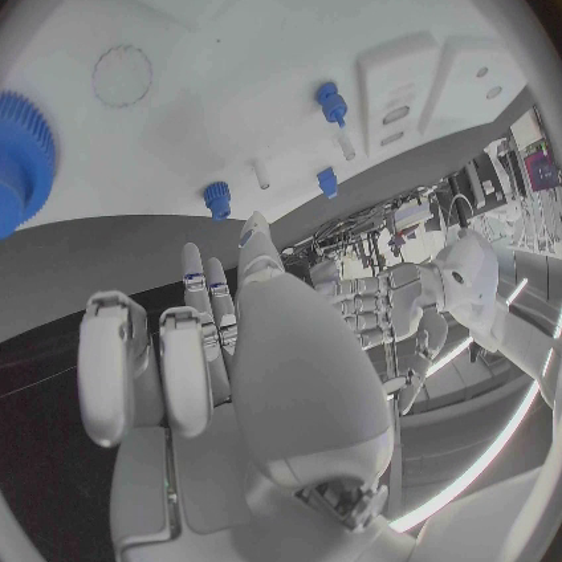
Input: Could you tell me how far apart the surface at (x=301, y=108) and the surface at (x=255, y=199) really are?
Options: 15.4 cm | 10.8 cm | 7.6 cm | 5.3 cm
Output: 10.8 cm
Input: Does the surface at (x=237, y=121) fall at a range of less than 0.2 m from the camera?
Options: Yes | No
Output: Yes
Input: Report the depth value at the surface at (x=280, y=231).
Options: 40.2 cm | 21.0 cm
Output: 40.2 cm
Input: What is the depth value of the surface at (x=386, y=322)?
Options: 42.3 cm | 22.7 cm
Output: 22.7 cm
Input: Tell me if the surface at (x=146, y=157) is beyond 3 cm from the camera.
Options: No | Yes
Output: Yes
